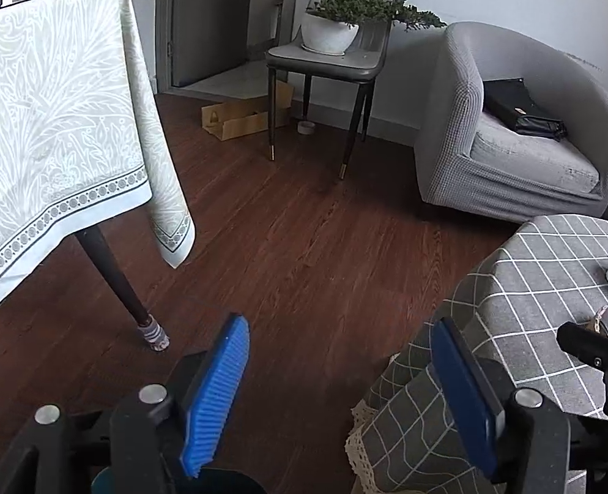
So how far away from us is the cardboard box seen at (242, 117) in this picture? I need it in meters.
1.564 meters

Depth-wise, point (459, 157) or the potted plant seen at (333, 46): which comes first?
point (459, 157)

In this picture, how far from the camera is the grey armchair seen at (517, 139)? I need it in meters.
0.989 meters

At what distance from the camera does the grey checked cloth seen at (542, 284) appear? I need it in meters.
0.293 meters

camera to point (344, 347) distance pls
I need it in meters.
0.847 meters

please estimate depth for point (373, 283)
I need it in meters.
1.009 meters

